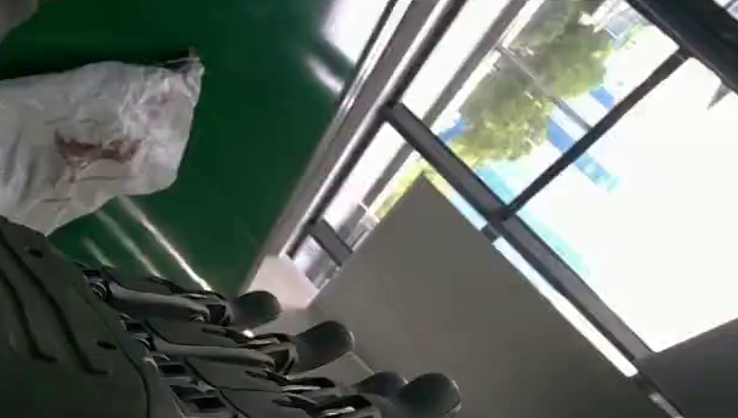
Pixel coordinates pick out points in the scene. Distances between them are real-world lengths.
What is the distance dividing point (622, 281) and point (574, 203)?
367 mm

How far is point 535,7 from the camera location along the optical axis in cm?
202.6

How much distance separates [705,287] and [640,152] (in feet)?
1.830

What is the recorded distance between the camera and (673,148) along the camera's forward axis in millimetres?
1926

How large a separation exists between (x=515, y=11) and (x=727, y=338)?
1.381 meters

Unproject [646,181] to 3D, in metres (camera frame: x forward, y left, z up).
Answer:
(2.014, -1.013, 0.100)

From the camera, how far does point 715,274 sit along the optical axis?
1.992m

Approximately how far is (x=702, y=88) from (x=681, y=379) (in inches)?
41.51

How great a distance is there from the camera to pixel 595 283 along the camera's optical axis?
7.432ft

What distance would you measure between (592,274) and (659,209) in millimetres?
383

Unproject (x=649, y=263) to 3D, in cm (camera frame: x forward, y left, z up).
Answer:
(211.0, -107.8, -21.0)

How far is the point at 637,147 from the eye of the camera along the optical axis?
1991 millimetres

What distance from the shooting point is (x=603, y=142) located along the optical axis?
2047mm

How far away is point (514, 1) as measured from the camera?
206.4 cm

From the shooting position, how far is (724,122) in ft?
5.972

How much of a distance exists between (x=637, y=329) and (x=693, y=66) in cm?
104.9

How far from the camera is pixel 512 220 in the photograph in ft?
7.690

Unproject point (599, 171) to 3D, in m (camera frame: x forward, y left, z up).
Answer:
(2.098, -0.878, 0.142)
